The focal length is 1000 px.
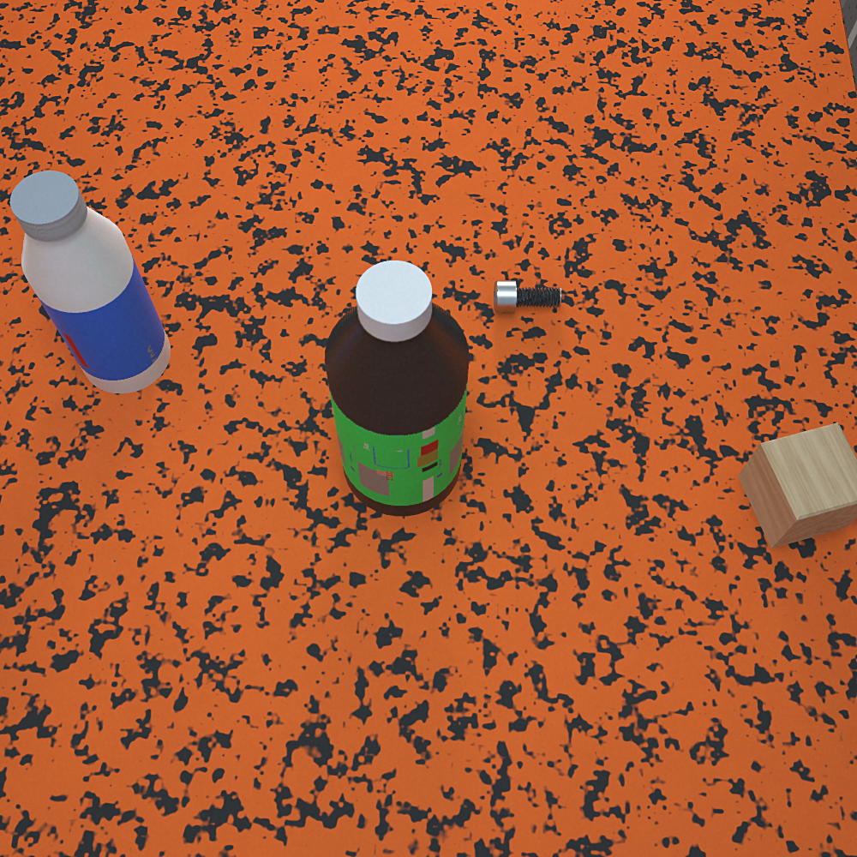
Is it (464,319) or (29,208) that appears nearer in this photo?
(29,208)

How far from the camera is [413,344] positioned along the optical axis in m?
0.406

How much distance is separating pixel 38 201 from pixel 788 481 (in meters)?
0.372

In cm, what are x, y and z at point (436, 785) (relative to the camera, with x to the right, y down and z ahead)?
(0.4, 16.5, 46.4)

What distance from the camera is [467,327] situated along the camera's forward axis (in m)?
0.575

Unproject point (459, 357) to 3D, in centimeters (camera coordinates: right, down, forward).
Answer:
(1.3, -3.0, 42.9)

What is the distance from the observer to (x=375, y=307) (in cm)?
39.1

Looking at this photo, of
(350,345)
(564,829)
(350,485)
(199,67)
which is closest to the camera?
(350,345)

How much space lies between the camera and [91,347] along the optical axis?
51.1 cm

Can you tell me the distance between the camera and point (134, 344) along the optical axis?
52.2cm

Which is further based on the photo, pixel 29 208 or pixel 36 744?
pixel 36 744

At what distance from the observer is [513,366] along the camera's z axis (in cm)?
56.4

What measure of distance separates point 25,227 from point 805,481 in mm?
382

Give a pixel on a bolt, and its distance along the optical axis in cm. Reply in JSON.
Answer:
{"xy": [523, 296], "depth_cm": 56.9}

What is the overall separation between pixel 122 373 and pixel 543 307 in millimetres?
237

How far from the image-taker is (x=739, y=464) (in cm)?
53.7

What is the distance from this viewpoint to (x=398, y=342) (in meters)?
0.403

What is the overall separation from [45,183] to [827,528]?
0.412m
